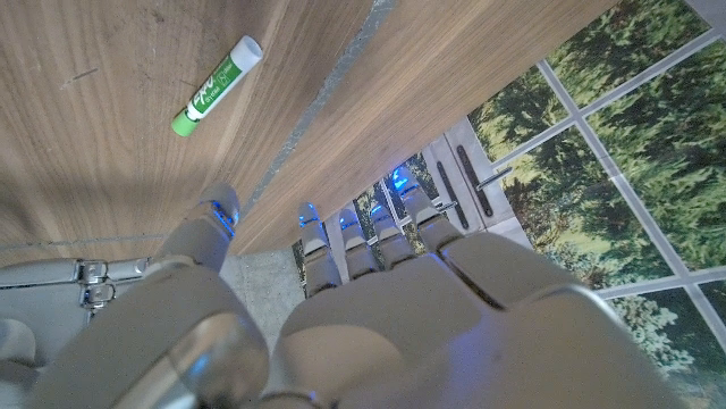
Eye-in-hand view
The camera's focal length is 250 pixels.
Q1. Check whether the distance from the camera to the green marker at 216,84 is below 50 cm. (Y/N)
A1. Y

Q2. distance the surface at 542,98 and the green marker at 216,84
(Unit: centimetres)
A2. Around 40.5 cm

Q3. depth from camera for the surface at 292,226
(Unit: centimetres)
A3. Around 68.8 cm

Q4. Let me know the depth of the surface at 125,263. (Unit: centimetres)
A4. Around 25.0 cm

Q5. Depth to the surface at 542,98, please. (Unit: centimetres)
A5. Around 35.3 cm

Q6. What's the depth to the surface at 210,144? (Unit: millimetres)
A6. Around 311 mm

